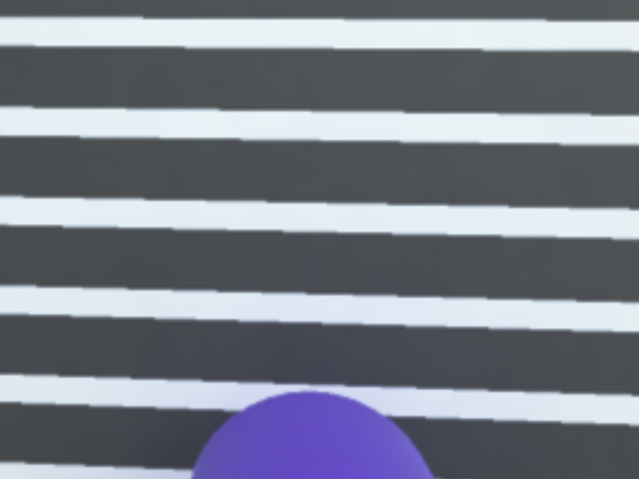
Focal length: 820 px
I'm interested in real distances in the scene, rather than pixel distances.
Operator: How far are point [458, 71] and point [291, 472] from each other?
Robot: Approx. 15.3 centimeters.
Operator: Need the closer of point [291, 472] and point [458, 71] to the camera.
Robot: Point [291, 472].
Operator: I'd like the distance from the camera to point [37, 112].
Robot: Approx. 28.9 centimeters.
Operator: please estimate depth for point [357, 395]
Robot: Approx. 31.0 centimeters.
